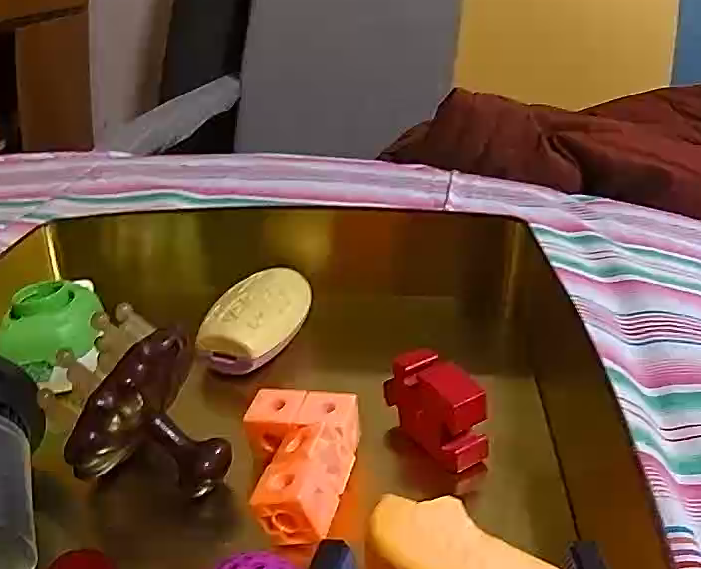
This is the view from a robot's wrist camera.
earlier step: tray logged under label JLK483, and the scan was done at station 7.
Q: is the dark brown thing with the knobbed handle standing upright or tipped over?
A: it's tipped over, leaning on its side with its handle down in the tray.
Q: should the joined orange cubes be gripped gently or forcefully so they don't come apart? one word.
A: gently
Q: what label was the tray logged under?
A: the tray was logged under label JLK483.
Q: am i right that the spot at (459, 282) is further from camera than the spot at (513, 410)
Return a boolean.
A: true
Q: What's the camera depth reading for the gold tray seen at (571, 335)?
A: 217 millimeters
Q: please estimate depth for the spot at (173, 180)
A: 528 millimeters
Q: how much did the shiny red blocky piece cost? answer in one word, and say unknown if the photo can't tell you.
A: unknown
